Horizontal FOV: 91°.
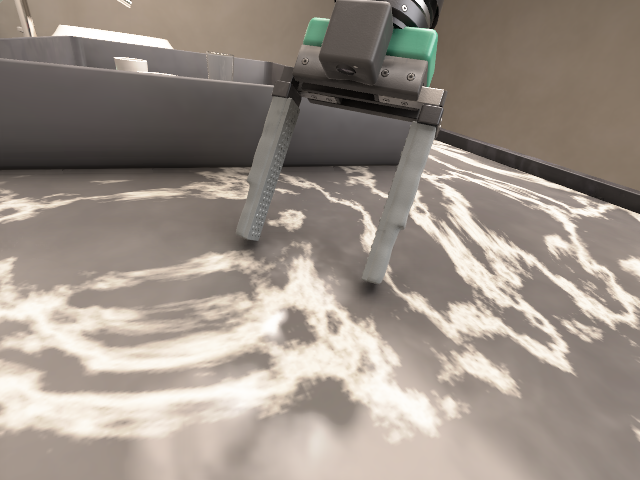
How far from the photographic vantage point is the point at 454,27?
228.0 cm

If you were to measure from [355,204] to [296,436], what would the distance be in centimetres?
23.1

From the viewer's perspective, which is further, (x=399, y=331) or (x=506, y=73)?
(x=506, y=73)

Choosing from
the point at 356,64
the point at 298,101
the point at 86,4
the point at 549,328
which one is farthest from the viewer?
the point at 86,4

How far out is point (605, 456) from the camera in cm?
12.6

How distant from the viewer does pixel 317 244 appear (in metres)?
0.240

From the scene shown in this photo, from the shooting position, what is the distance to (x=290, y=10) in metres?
2.268

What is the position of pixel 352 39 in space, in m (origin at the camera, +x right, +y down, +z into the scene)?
(0.017, -0.107, 0.168)

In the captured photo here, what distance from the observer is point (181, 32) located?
2054mm

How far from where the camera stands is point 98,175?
298mm

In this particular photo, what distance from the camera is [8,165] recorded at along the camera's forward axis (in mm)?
277

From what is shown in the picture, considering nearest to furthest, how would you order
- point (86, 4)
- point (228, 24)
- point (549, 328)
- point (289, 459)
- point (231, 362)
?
point (289, 459), point (231, 362), point (549, 328), point (86, 4), point (228, 24)

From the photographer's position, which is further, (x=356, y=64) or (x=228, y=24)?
(x=228, y=24)

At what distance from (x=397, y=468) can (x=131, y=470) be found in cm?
8.9

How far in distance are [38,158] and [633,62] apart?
2.235m

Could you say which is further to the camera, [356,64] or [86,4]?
[86,4]

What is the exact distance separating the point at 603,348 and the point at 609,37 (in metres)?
2.134

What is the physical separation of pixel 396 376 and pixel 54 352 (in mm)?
150

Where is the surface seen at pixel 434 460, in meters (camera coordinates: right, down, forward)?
(0.042, 0.081, 0.116)

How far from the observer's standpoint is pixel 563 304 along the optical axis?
0.213 m

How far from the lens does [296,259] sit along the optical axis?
0.219m

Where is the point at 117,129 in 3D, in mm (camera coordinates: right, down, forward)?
(-190, -104, 296)

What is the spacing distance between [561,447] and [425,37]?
0.208 metres
